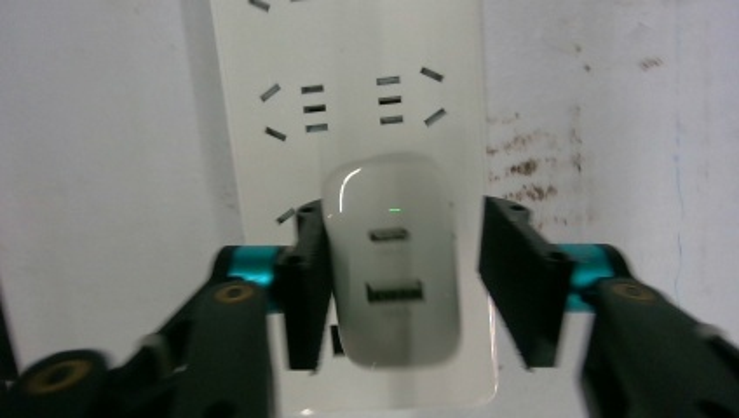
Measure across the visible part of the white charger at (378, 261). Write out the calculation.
True size ≈ 2.9 cm
Opposite edges: (333, 265), (455, 256)
Size in the image = √((455 - 333)² + (265 - 256)²) = 122 px
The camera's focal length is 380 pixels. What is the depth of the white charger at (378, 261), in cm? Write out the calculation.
Distance from the camera = focal length · true size / size in the image = 380 · 2.9 / 122 = 9.0 cm
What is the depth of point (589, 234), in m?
0.157
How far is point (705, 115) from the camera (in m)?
0.147
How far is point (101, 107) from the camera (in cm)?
16.0
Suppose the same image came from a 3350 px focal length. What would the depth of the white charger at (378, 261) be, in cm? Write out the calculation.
Distance from the camera = focal length · true size / size in the image = 3350 · 2.9 / 122 = 79.6 cm
